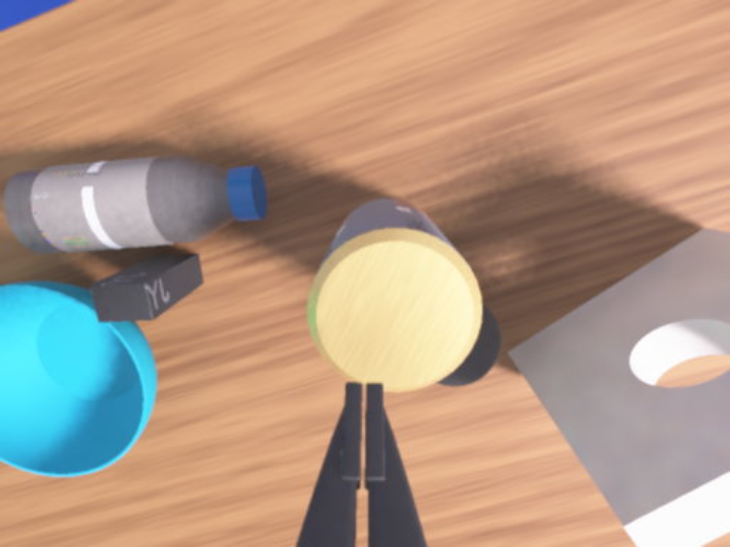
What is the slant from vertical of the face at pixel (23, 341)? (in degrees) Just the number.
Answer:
46
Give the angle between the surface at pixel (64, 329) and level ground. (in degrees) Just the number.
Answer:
0
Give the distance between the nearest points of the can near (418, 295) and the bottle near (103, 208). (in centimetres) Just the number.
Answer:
4
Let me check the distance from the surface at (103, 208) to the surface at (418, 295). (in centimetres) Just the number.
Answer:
18
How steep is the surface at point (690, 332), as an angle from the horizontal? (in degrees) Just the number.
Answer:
38
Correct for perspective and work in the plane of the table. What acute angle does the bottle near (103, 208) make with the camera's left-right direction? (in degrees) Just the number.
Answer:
5
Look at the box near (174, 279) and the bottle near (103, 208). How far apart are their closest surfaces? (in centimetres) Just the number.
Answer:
1
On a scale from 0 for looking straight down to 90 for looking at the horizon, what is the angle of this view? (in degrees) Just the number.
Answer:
15
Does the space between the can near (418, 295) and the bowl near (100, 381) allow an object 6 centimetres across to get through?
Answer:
Yes.
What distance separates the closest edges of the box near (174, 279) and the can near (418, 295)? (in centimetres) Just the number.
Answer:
9
